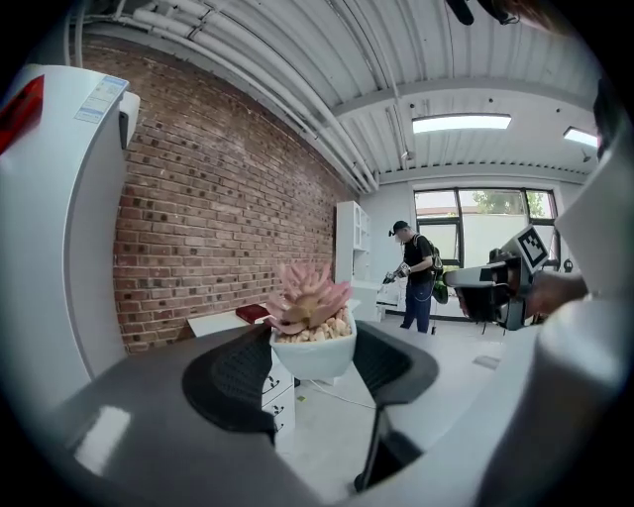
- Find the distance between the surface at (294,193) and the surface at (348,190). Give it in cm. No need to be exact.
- The real-world distance between the surface at (294,193) and the surface at (348,190) is approximately 159 centimetres.
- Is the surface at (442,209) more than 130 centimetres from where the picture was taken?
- yes
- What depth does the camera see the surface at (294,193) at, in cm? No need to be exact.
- Looking through the camera, the surface at (294,193) is about 145 centimetres away.
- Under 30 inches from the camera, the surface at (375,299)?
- no
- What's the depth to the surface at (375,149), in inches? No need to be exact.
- The distance between the lens and the surface at (375,149) is 84 inches.
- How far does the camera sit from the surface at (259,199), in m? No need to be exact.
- The camera sees the surface at (259,199) at a depth of 1.10 metres.
